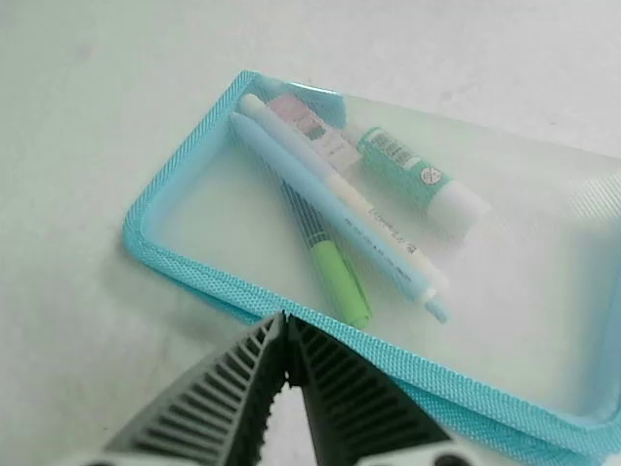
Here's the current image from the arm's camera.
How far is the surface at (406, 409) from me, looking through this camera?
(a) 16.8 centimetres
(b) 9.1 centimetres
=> b
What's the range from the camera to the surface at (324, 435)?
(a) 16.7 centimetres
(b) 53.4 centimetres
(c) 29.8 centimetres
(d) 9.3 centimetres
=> d
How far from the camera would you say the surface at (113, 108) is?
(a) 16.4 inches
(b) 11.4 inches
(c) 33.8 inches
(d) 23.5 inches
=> b
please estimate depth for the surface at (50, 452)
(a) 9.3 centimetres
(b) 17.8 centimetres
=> b
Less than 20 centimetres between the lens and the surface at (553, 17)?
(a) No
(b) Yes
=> a
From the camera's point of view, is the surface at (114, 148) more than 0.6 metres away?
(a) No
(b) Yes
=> a
